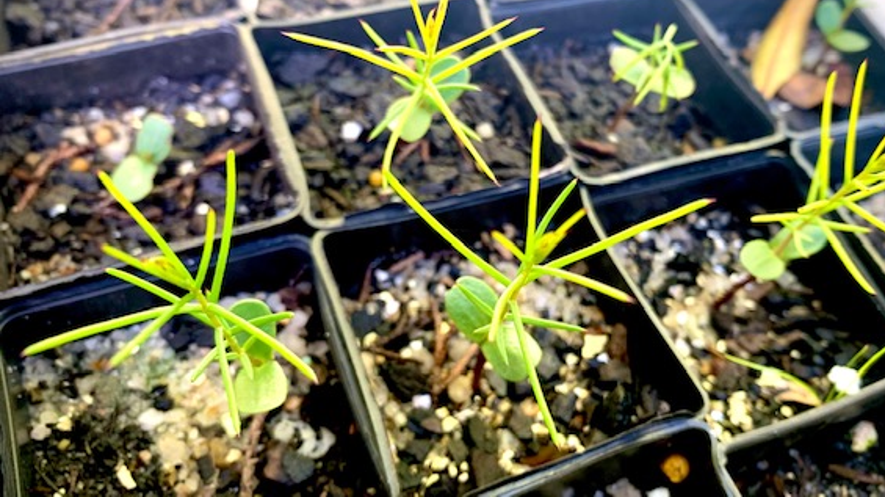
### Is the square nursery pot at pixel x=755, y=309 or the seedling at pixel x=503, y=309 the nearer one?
the seedling

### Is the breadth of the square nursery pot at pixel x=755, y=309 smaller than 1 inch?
no

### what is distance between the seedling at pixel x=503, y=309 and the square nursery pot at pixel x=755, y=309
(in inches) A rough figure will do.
roughly 3 inches

